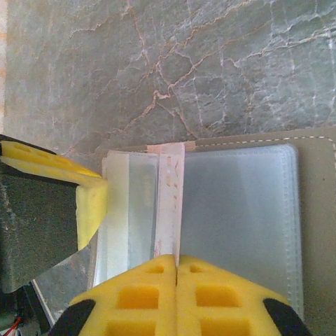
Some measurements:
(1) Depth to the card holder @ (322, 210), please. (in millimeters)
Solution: The camera is 82 mm from the card holder @ (322, 210).
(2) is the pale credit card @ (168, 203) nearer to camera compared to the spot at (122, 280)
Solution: No.
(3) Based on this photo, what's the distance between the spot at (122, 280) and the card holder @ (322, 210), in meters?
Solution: My estimate is 0.063 m.
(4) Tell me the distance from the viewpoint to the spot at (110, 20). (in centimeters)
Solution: Maybe 18.5 cm.
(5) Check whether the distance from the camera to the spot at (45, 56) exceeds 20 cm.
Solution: Yes.
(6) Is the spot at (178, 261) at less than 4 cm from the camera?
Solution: No.
